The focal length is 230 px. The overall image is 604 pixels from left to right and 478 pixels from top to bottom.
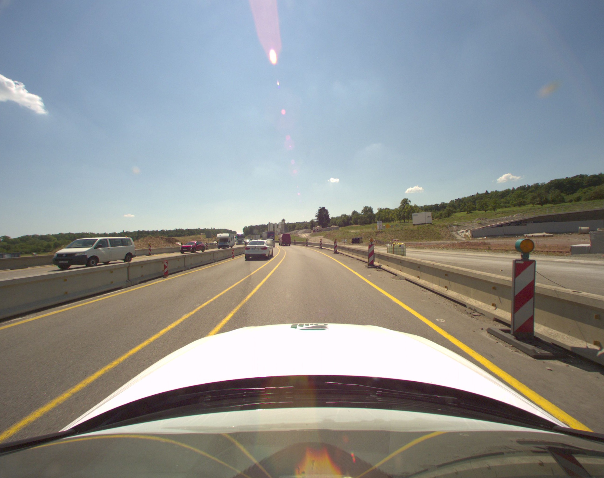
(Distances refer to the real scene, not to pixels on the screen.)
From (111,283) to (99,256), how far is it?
1095 cm

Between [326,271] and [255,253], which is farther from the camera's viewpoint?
[255,253]

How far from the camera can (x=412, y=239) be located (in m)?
53.0

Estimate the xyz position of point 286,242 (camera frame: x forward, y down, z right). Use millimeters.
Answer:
(47520, 921, -4250)

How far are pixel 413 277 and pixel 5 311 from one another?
1000cm

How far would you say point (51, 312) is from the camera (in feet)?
15.9

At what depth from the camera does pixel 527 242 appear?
3206 cm

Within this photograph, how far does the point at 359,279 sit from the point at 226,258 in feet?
44.1

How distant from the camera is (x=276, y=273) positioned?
32.8 feet

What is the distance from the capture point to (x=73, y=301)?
18.8 ft

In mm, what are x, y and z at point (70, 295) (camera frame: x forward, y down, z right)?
(5752, 1446, -5999)

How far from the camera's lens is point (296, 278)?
27.8 ft

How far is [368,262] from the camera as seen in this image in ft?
37.3

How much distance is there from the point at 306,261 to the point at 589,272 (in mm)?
13508

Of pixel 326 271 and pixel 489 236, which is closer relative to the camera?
pixel 326 271

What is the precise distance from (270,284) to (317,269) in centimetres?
385

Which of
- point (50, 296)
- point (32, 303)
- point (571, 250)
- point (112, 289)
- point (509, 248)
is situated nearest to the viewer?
point (32, 303)

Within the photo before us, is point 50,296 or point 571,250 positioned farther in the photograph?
point 571,250

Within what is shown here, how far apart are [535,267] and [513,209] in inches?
2728

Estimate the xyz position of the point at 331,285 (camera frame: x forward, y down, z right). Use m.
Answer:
(7.15, 1.49, 0.78)

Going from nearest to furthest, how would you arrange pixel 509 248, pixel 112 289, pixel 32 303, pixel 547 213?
pixel 32 303
pixel 112 289
pixel 509 248
pixel 547 213

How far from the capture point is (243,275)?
9.60 m

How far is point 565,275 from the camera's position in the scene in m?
9.75
